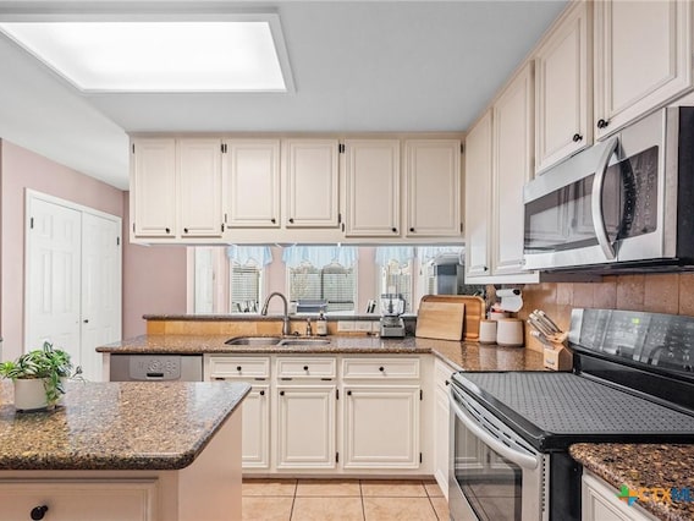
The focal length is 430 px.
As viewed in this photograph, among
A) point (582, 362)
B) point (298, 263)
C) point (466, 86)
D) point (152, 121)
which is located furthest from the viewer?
point (298, 263)

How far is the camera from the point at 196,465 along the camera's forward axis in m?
1.11

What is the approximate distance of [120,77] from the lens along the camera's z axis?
2.15 meters

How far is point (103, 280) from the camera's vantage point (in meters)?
4.59

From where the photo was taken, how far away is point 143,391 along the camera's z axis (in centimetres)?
146

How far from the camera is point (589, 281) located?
1836 millimetres

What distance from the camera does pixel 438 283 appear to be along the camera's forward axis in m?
3.38

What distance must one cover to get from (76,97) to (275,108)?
3.73ft

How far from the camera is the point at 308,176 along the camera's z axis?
3.00 metres

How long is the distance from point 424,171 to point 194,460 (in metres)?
2.45

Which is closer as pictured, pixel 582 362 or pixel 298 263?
pixel 582 362

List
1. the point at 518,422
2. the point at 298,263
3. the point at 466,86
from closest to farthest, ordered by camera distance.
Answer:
the point at 518,422, the point at 466,86, the point at 298,263

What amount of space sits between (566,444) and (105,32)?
2191 mm

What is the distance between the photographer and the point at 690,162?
3.38 ft

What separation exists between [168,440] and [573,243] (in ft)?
4.45

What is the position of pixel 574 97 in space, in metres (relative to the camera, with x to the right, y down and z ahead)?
(0.82, -0.59, 1.58)

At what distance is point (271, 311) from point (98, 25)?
436 centimetres

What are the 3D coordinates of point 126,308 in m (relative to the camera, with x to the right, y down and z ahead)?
(-2.66, 0.58, 5.06)

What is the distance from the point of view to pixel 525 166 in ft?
6.50

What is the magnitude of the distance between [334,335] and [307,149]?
4.46ft

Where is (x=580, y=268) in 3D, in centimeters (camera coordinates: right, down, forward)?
(77, 3, 146)

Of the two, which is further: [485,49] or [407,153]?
[407,153]

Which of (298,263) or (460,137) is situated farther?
(298,263)
